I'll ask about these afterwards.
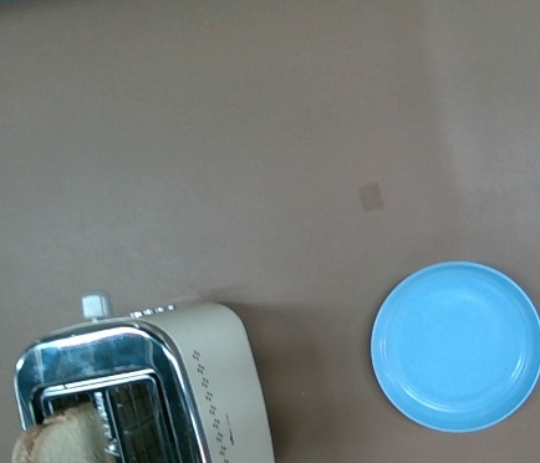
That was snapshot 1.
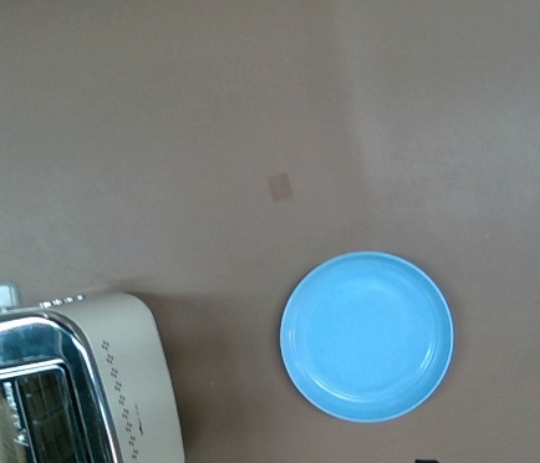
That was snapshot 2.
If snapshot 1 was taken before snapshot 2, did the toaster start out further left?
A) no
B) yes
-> A
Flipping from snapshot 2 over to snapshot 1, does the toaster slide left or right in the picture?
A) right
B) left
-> A
